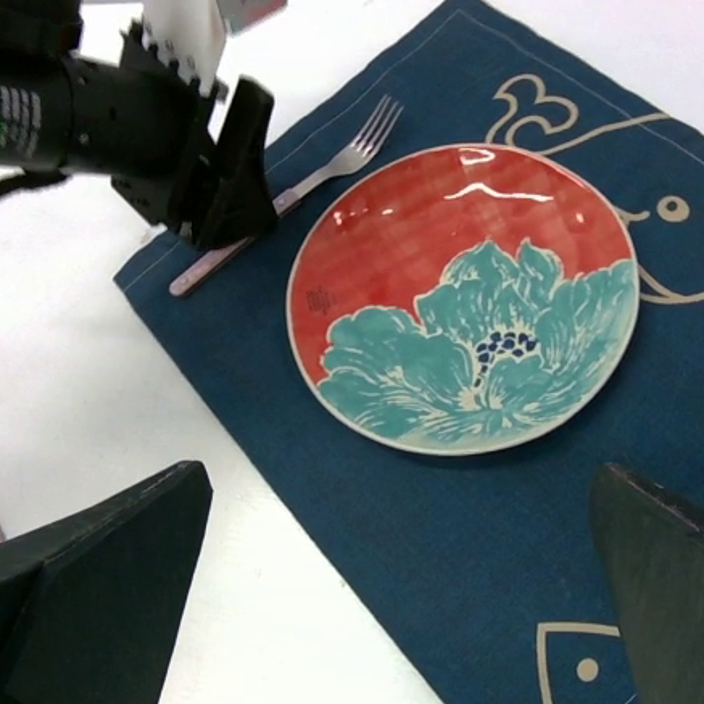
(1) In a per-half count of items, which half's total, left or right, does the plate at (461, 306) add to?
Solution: right
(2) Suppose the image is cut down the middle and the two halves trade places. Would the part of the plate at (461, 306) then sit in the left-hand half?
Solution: yes
